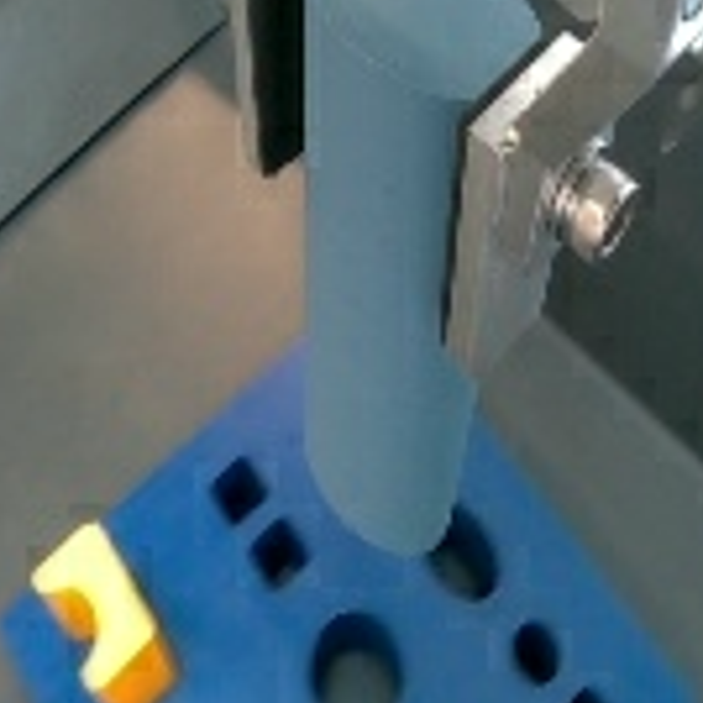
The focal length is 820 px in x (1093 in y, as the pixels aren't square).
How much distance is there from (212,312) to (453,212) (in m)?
0.389

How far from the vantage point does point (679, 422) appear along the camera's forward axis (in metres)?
0.464

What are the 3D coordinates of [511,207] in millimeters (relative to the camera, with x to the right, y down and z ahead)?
(22, -15, 111)

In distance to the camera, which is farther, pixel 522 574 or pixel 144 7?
pixel 144 7

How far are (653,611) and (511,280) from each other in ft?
1.156

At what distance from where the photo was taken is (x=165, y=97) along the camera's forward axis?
57.5cm

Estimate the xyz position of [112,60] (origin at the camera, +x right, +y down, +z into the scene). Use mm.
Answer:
(-163, -149, 560)

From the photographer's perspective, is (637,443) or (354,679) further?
(637,443)

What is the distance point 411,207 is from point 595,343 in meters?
0.382

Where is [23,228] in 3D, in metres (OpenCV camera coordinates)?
(-0.213, -0.060, 0.529)

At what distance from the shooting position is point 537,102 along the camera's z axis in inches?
4.32

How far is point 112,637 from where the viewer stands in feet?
1.061

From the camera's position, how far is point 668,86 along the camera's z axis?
400mm

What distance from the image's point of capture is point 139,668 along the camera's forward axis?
13.05 inches

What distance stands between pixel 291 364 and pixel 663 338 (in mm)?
206

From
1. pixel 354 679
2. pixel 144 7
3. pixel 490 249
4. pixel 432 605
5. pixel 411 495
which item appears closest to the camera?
pixel 490 249

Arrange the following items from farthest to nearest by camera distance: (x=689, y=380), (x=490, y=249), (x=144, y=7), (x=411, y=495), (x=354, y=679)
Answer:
(x=144, y=7), (x=689, y=380), (x=354, y=679), (x=411, y=495), (x=490, y=249)

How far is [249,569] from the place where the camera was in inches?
15.27

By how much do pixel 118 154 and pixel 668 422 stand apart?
1.225 feet

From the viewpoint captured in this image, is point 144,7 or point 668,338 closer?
point 668,338

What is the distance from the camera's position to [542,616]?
0.379 meters

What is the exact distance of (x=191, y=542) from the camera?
1.290 ft

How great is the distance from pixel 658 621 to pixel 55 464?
33.7 centimetres
